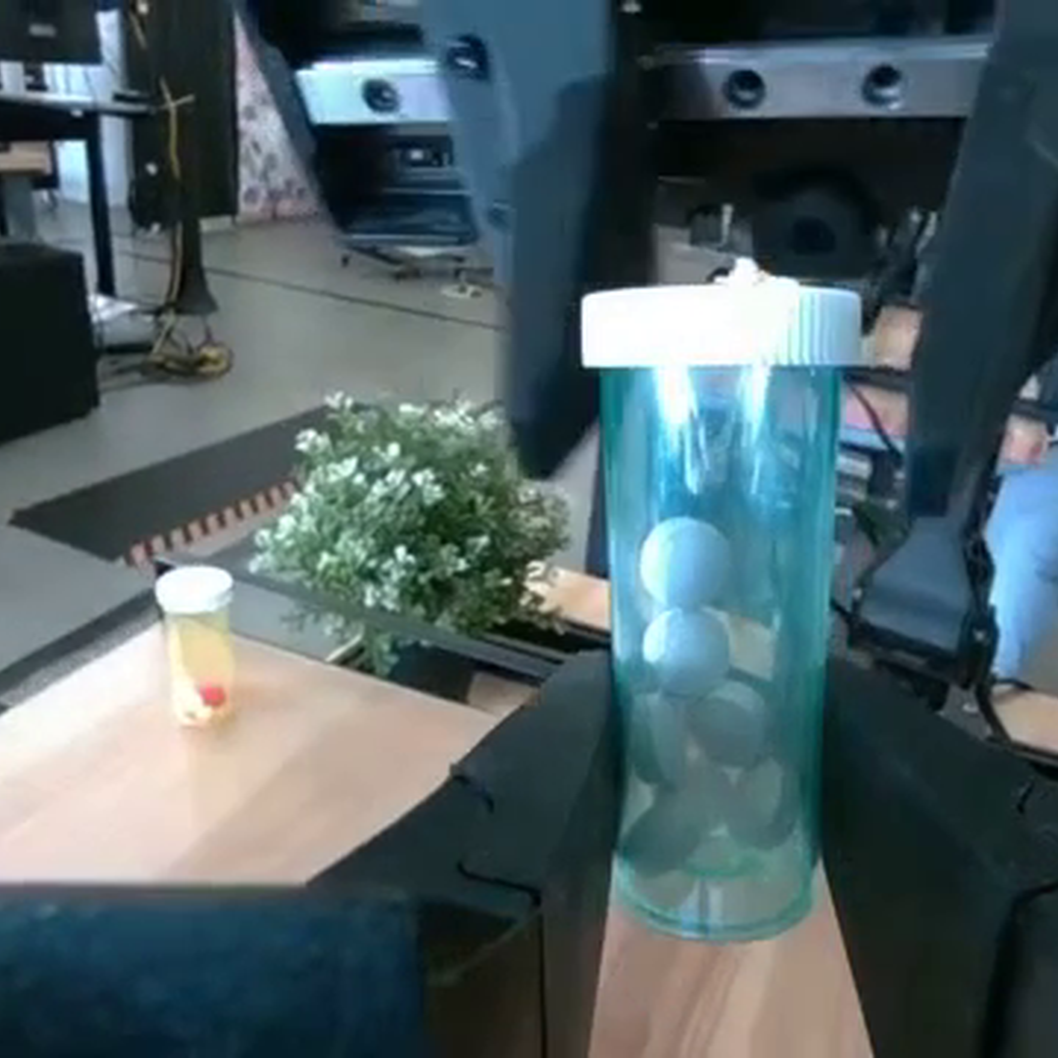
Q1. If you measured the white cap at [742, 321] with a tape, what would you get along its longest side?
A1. 2.7 cm.

